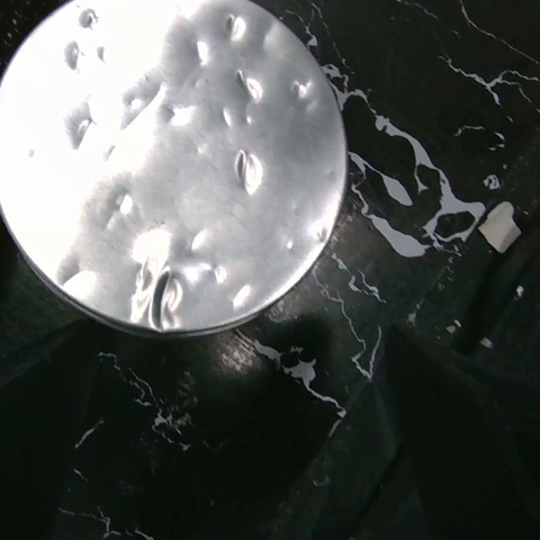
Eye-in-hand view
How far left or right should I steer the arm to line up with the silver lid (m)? 0.016 left
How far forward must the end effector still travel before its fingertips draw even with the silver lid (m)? 0.009
